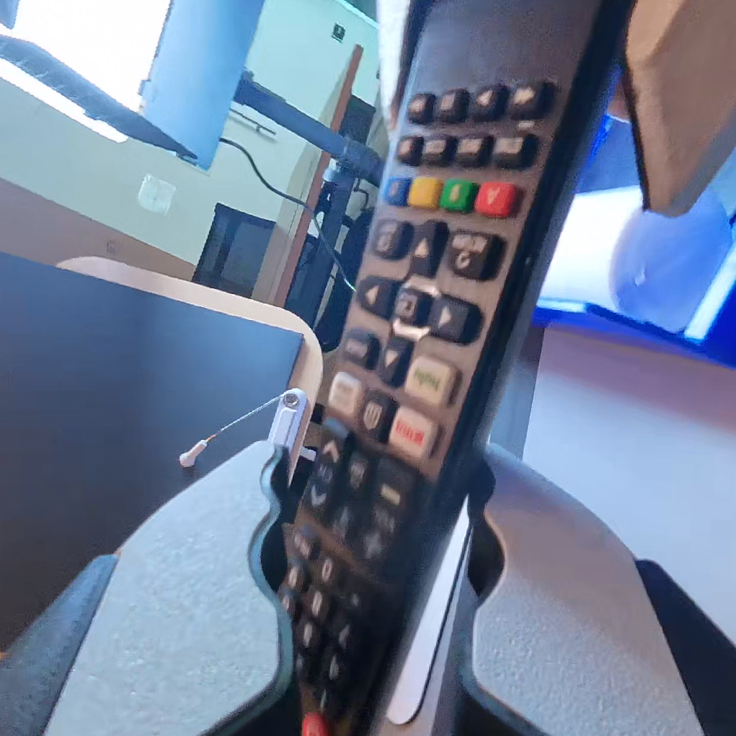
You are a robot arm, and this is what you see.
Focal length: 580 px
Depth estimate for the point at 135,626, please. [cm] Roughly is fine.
7 centimeters
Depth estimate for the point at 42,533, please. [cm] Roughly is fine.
41 centimeters
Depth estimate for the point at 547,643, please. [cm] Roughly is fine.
7 centimeters
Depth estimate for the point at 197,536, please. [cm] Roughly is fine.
9 centimeters
